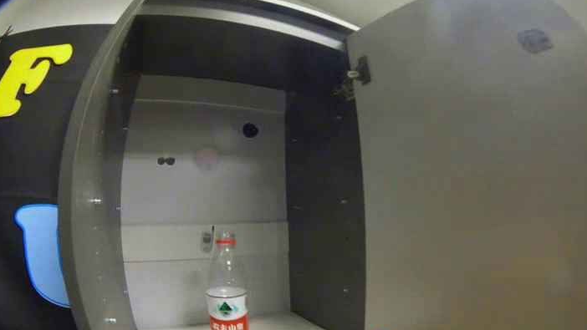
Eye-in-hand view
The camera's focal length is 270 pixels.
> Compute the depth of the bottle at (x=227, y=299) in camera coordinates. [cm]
about 33 cm
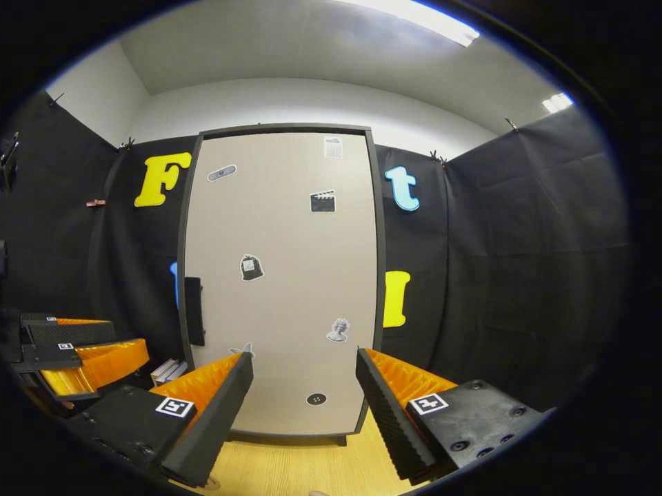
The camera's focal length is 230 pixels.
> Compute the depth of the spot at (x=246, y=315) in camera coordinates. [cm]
about 35 cm
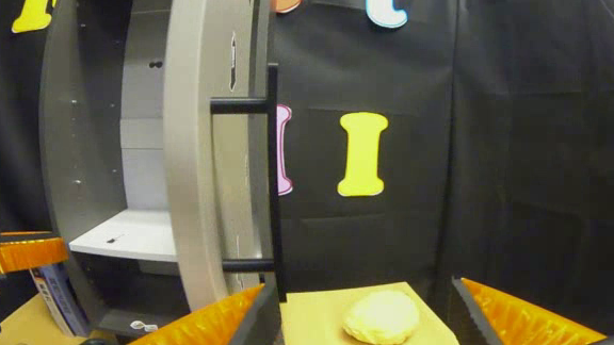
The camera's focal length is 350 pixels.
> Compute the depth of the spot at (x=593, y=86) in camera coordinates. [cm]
about 61 cm
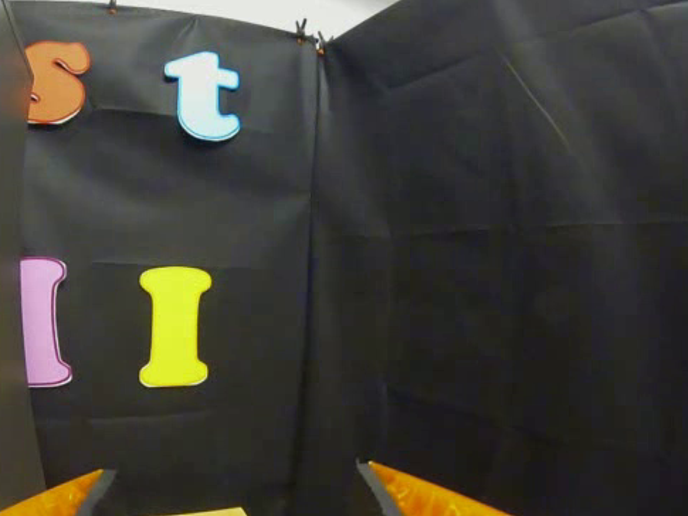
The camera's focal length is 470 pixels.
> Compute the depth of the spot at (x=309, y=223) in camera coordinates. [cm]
about 116 cm
